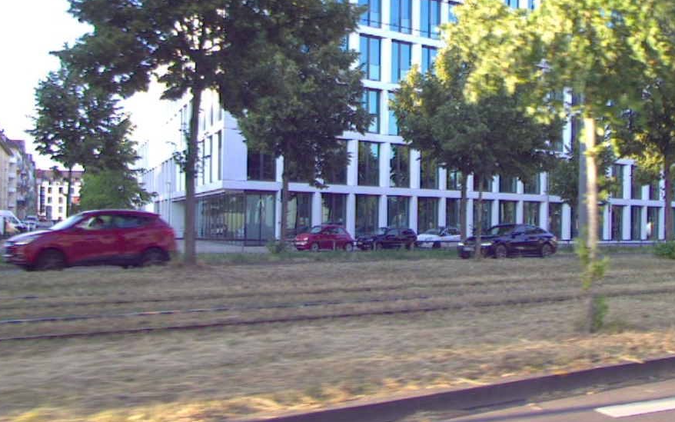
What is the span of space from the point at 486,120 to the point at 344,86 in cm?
1143

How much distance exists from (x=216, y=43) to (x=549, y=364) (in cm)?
1314

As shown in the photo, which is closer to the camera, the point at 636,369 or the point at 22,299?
the point at 636,369

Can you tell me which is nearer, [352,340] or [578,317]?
[352,340]

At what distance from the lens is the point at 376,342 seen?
724cm

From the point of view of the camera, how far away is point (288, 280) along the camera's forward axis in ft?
49.9

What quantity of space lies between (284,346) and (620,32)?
4.94m

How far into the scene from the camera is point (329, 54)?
103 ft

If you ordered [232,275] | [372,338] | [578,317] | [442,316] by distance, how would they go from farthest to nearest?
1. [232,275]
2. [442,316]
3. [578,317]
4. [372,338]

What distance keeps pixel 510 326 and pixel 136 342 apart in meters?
4.19

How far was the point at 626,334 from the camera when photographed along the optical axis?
8.06 metres

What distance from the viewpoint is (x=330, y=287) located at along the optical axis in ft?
46.4

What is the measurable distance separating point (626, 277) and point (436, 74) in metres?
20.7

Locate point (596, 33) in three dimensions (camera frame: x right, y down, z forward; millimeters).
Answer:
(2838, -1873, 8405)

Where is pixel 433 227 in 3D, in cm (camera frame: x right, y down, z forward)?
(596, 103, 4777)

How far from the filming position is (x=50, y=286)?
13634 mm

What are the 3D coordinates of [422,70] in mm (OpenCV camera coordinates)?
(4571, -7335, 41206)

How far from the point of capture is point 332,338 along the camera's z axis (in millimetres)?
7707

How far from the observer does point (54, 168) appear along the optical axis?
26.2 metres

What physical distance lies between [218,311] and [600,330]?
478cm

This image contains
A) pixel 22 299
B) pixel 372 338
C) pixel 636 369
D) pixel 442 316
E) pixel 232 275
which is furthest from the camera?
pixel 232 275

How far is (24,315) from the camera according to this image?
9.64 meters

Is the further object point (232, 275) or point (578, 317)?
point (232, 275)
